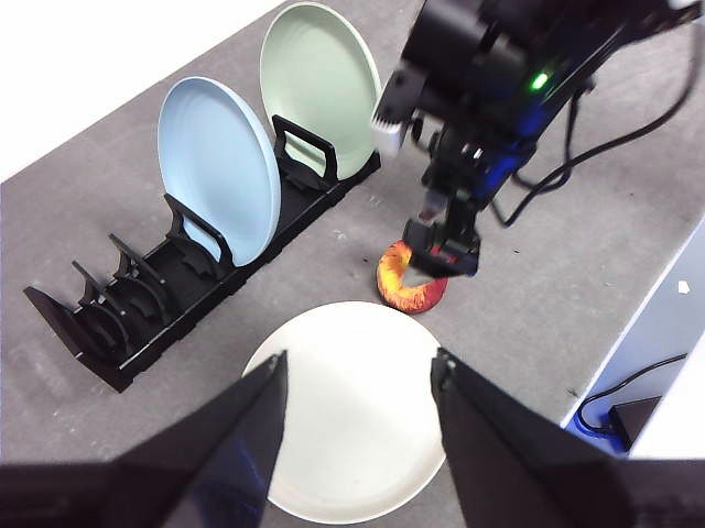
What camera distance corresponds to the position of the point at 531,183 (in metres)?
0.60

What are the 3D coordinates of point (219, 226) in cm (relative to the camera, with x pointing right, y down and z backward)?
(-16.1, -4.5, -57.3)

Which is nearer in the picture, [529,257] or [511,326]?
[511,326]

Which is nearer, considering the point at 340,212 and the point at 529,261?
the point at 529,261

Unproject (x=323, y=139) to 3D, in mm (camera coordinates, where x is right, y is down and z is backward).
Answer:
(-46, -156, -619)

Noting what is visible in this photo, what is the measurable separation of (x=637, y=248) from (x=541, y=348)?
0.533ft

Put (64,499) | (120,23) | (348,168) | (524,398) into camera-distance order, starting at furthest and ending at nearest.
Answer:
(120,23) → (348,168) → (524,398) → (64,499)

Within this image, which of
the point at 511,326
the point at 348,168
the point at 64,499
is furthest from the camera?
the point at 348,168

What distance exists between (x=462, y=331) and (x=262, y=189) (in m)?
0.25

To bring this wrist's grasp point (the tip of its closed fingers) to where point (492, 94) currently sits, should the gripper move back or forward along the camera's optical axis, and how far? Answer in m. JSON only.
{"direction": "forward", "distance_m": 0.156}

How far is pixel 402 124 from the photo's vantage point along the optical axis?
0.32m

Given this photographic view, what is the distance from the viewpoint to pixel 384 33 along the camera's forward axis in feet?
2.74

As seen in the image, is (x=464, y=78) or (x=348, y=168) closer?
(x=464, y=78)

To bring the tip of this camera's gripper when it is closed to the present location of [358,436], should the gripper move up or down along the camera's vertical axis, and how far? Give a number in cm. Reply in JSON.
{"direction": "down", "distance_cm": 12.6}

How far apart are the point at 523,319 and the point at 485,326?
38 mm

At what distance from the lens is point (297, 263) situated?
57.7 centimetres

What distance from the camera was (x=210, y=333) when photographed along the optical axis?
53.4cm

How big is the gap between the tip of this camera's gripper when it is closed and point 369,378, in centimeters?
35.3

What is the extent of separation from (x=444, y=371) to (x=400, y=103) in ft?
0.74

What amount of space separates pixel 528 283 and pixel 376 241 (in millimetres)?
174

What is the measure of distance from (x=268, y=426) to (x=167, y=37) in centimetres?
86.4

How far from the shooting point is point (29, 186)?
0.72m

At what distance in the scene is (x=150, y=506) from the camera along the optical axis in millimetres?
64

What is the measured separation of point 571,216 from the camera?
56.5 cm

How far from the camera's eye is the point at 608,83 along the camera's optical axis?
2.268 ft

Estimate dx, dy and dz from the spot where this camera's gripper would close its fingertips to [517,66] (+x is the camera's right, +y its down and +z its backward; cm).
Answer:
(8.6, -13.6, -14.4)

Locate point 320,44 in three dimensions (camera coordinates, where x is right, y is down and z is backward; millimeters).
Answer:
(-46, -252, -572)
